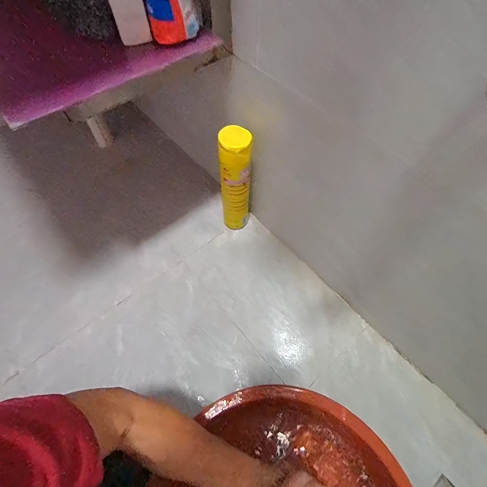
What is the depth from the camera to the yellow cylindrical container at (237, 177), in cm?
61.1
